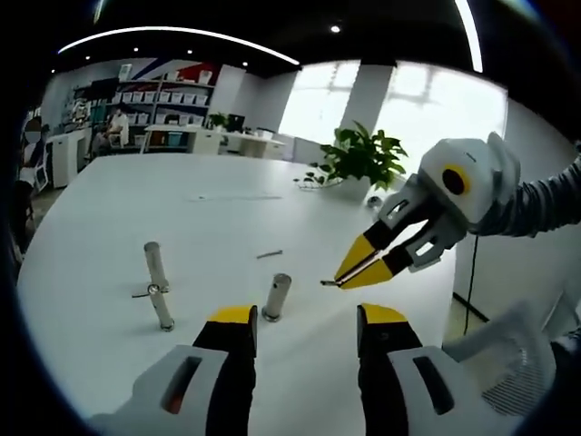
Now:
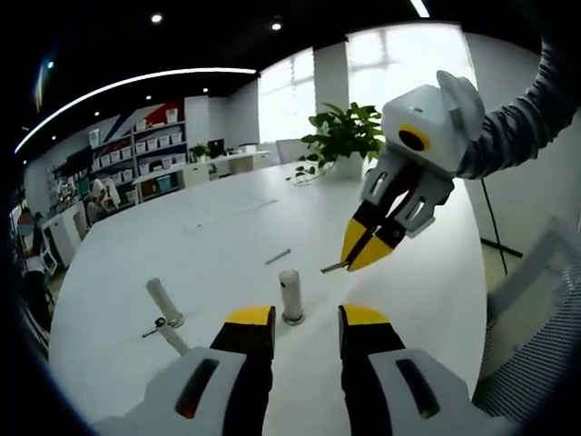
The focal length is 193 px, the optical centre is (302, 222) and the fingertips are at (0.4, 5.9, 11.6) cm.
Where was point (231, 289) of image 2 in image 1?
[220, 272]
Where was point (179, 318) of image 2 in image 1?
[164, 284]
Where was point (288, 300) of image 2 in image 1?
[273, 299]
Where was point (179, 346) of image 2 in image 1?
[161, 312]
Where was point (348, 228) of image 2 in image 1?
[354, 244]
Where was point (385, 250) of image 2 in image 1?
[385, 276]
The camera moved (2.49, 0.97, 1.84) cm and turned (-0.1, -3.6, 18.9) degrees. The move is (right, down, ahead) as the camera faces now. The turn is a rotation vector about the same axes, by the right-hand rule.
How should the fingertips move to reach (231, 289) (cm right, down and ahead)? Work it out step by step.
Match in image 1: (220, 272)
Lens distortion: small
With the camera's turn undone = (220, 272) rotated by (0.1, 3.6, -18.9) degrees = (254, 292)
Parallax in x = 254 - 231 = 23 px
Pixels from centre = 254 - 302 = -48 px
Depth = (focal length * move right - pixels from centre * move ahead) / parallax = (193 * 2.49 - (-48) * 1.84) / 23 = (480.57 - (-88.32)) / 23 = 568.89 / 23 = 24.7 cm
Right of the camera ≈ -10.0 cm
Down from the camera ≈ 9.4 cm
From the fingertips = (right, down, depth) - fingertips = (-10.0, 9.4, 24.7) - (0.4, 5.9, 11.6) = (-10.4, 3.5, 13.1) cm
If I closed now, would that point be between the fingertips? no
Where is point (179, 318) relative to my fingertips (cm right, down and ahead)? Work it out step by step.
Match in image 1: (164, 284)
Lens distortion: too large to triangulate
Depth ≈ 17.9 cm
Right of the camera ≈ -15.1 cm
Down from the camera ≈ 11.7 cm
From the fingertips = (right, down, depth) - fingertips = (-15.1, 11.7, 17.9) - (0.4, 5.9, 11.6) = (-15.5, 5.8, 6.3) cm
If I closed now, would that point be between the fingertips? no
